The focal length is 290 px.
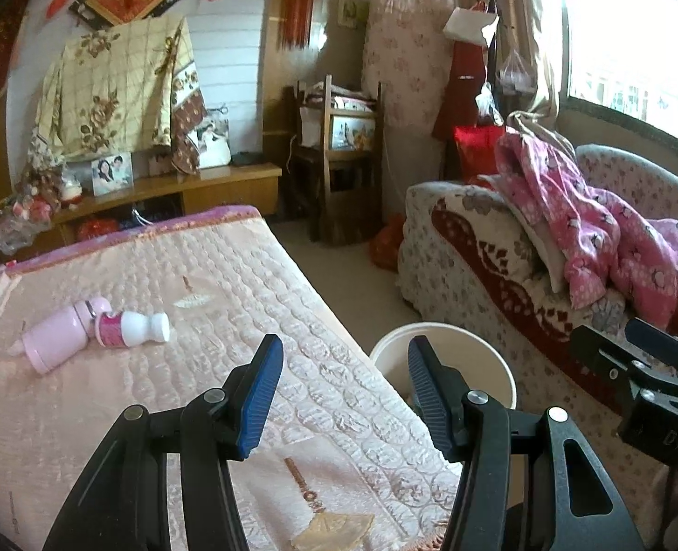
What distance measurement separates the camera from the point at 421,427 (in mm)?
265

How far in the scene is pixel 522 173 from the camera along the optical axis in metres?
0.644

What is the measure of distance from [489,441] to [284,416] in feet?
0.836

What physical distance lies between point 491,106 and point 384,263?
0.947 meters

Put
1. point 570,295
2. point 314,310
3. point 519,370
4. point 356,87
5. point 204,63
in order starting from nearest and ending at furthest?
point 314,310 → point 570,295 → point 519,370 → point 204,63 → point 356,87

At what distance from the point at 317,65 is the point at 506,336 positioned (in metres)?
1.833

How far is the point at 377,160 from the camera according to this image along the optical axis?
1530 millimetres

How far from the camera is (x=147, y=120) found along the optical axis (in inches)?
43.73

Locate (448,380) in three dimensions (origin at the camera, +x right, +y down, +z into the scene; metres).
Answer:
(0.037, 0.035, 0.088)

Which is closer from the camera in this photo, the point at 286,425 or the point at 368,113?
the point at 286,425

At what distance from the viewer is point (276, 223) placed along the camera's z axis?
1804 millimetres

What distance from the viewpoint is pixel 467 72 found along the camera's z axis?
1.090 meters

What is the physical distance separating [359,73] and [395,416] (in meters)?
2.060

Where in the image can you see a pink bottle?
(59, 336)

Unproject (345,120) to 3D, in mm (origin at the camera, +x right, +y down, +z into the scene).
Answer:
(32, -807, 1345)

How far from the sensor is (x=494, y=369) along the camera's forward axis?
459 millimetres

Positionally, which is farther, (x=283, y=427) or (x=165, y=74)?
(x=165, y=74)

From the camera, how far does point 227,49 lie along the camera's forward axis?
1.205 meters

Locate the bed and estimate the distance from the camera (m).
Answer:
(171, 286), 0.445 m

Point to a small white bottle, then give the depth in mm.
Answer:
(139,327), 308 mm
